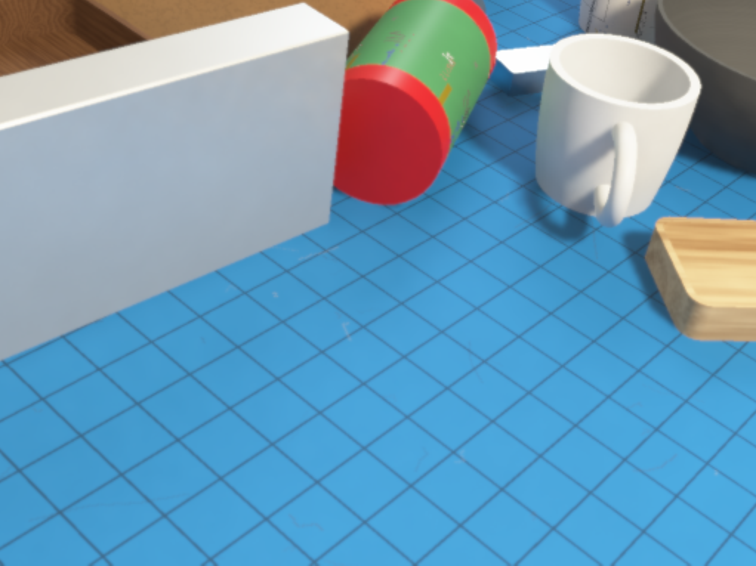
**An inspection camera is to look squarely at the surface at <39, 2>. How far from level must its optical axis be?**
about 0 degrees

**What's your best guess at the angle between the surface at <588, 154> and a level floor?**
about 85 degrees

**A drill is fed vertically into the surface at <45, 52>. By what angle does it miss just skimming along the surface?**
about 90 degrees

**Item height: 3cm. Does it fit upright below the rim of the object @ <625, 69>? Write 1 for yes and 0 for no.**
1

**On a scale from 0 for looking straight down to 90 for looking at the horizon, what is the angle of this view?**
about 51 degrees

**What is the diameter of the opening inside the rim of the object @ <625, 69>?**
about 6cm

